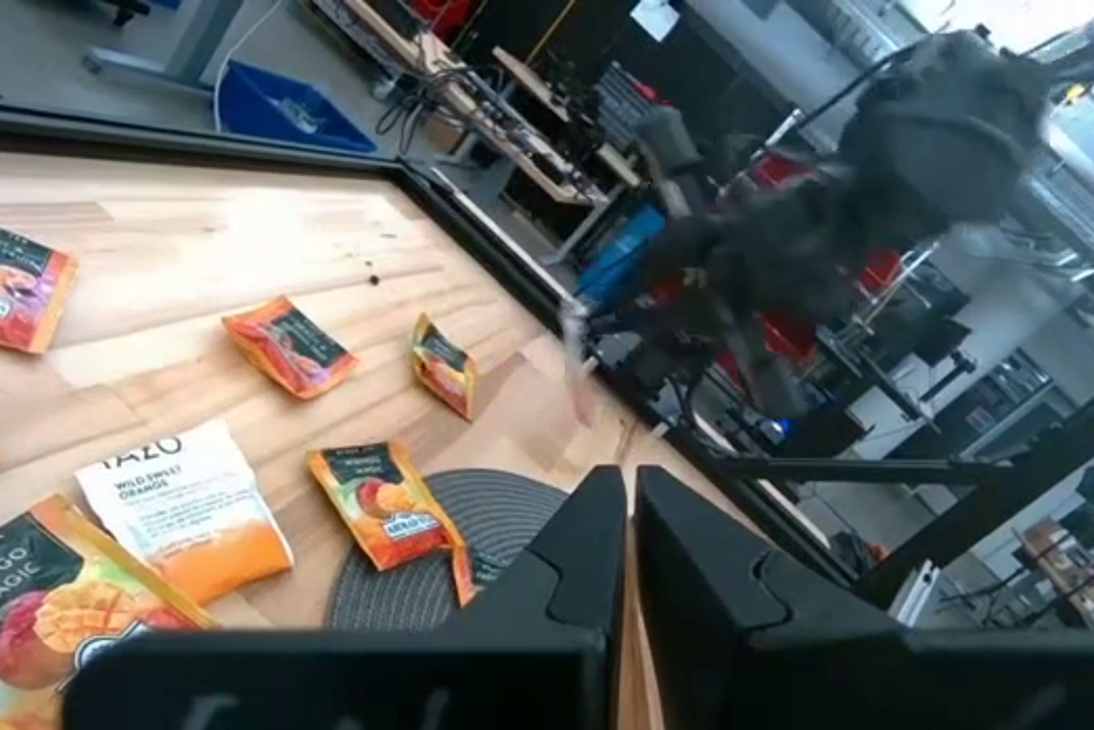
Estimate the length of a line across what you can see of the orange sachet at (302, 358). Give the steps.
Real size ≈ 6.5 cm
Edges: (247, 311), (333, 384)
Apparent size = √((333 − 247)² + (384 − 311)²) = 113 px
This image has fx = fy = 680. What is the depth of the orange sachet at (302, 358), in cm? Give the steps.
Distance from the camera = focal length × real size / apparent size = 680 × 6.5 / 113 = 39.1 cm
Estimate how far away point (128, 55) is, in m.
2.518
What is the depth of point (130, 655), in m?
0.034
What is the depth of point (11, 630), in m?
0.197
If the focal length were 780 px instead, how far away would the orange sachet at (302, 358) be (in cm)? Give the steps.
Distance from the camera = focal length × real size / apparent size = 780 × 6.5 / 113 = 44.9 cm
